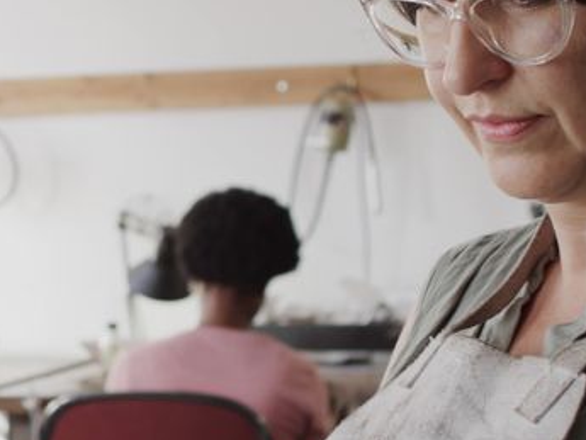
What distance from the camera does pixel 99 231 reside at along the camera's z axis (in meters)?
4.75

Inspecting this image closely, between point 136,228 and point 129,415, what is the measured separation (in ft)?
5.74

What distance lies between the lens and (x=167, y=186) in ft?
15.4

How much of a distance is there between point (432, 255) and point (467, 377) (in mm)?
3507

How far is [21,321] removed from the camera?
15.8 feet

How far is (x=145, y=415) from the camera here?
2948 millimetres

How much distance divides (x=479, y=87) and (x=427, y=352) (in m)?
0.23

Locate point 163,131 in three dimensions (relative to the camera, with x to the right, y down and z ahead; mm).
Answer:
(-338, -232, 4718)

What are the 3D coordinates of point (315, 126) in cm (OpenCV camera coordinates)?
(5, -24, 461)

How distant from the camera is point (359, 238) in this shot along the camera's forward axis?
182 inches

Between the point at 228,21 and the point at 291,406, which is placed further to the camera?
the point at 228,21

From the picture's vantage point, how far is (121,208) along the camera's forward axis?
474 centimetres

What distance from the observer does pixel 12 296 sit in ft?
15.8

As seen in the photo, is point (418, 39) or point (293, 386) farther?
point (293, 386)

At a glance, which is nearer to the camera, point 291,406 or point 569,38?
point 569,38

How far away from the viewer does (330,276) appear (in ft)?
15.2

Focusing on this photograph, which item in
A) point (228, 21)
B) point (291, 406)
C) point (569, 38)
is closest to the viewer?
point (569, 38)

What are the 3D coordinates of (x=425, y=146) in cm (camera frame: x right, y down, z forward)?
(33, -18, 457)

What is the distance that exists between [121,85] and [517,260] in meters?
3.59

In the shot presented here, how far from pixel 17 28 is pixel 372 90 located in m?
0.98

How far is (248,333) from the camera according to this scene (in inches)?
133

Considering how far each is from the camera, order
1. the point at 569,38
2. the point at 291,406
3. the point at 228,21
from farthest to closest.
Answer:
the point at 228,21, the point at 291,406, the point at 569,38

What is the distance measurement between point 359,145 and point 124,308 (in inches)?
29.6
